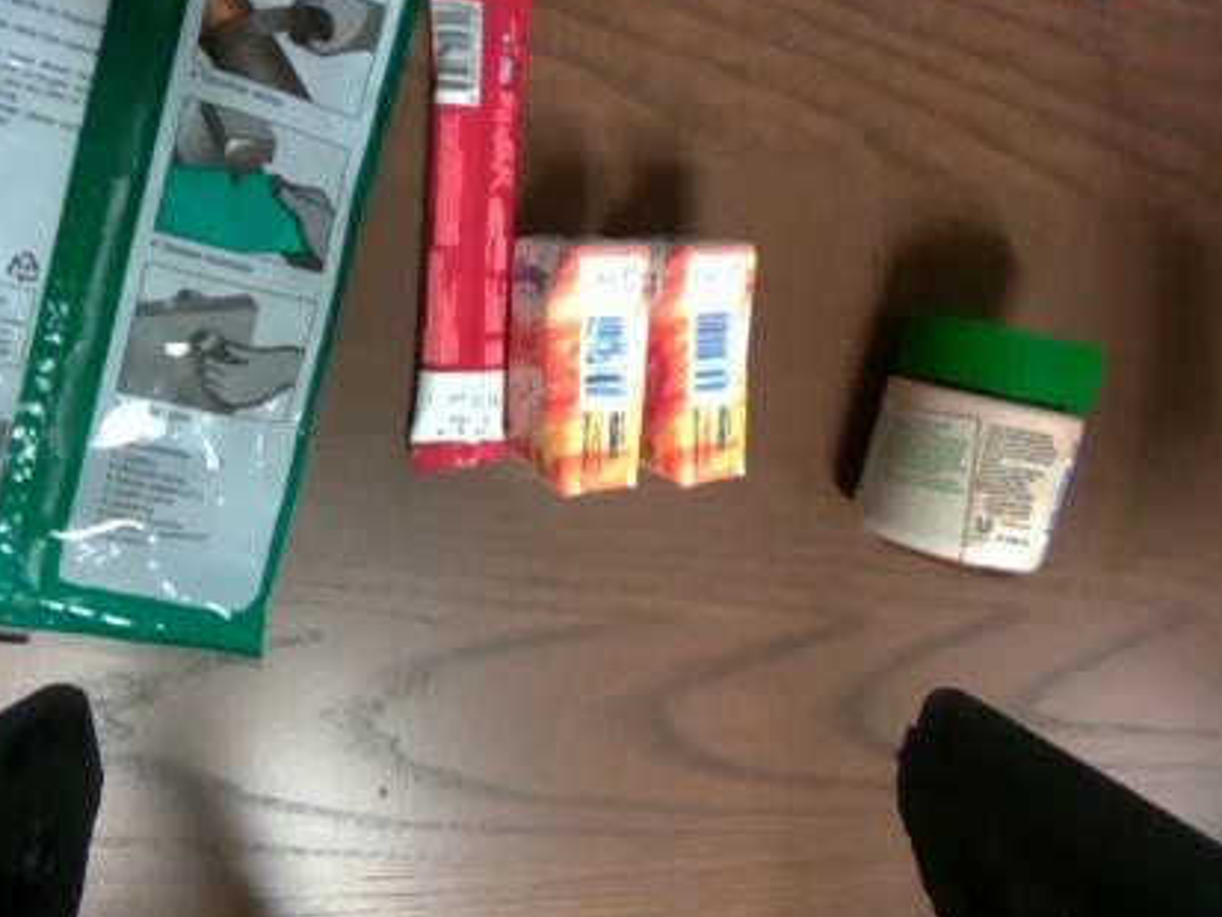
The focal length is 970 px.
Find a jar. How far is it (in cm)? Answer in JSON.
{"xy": [989, 400], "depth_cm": 32.3}
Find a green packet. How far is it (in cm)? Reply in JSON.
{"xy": [146, 31], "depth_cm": 26.0}
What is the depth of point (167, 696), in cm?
31.6
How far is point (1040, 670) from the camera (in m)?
0.434
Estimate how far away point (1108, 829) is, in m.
0.066
